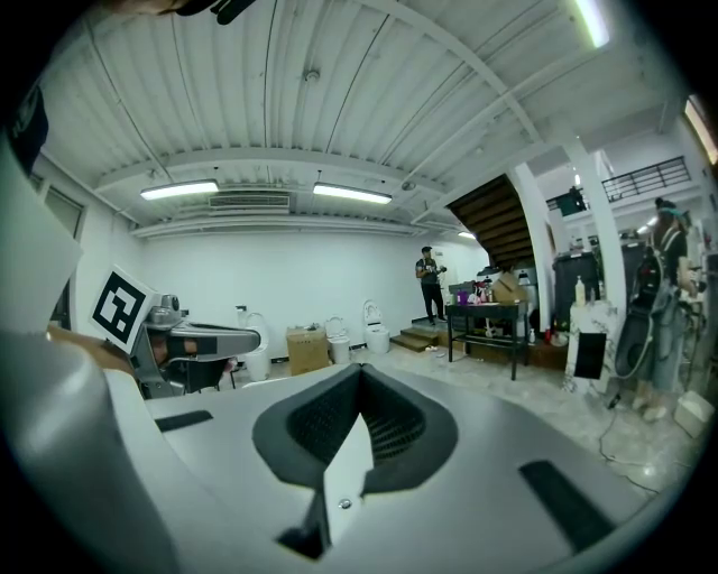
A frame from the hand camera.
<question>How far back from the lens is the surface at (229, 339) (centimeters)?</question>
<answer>14.7</answer>
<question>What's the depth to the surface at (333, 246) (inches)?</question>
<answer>132.7</answer>
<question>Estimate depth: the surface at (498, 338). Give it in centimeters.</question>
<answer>180.7</answer>
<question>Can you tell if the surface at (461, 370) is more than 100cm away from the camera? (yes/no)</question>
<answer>Yes</answer>
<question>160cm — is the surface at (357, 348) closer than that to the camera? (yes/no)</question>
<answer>No</answer>
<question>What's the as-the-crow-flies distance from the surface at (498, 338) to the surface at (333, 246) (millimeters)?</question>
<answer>3192</answer>
